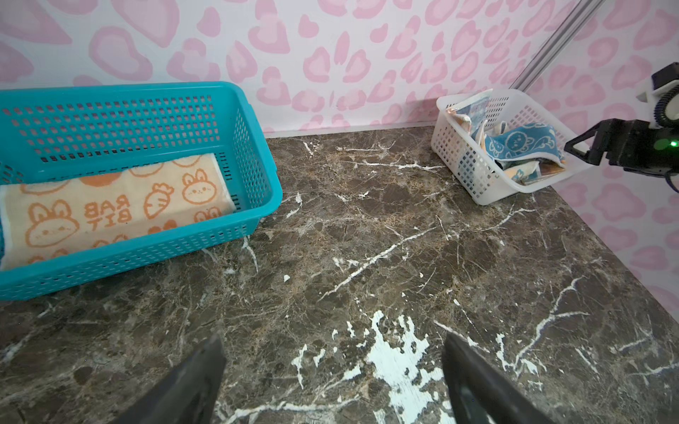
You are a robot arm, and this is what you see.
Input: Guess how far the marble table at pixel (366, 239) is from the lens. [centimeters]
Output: Roughly 42.7 cm.
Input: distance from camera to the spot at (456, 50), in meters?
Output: It's 0.551 m away.
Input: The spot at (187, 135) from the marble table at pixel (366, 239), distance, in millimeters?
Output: About 363 mm.
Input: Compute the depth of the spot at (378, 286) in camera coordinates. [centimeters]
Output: Around 38.4 cm.
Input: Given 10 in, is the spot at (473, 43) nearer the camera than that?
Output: no
